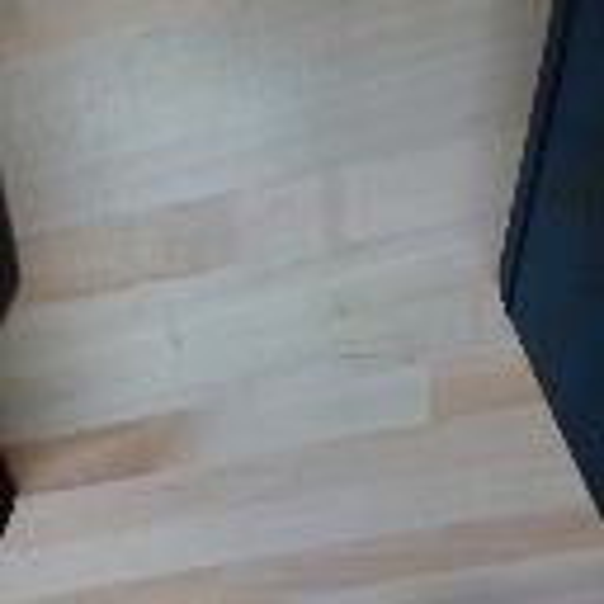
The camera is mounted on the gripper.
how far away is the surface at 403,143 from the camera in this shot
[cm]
32.7 cm
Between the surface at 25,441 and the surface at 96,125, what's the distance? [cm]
17.7 cm
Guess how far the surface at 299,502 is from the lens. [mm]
424 mm
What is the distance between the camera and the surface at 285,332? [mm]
366 mm
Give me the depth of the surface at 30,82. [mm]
308 mm
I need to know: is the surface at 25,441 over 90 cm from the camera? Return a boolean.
false
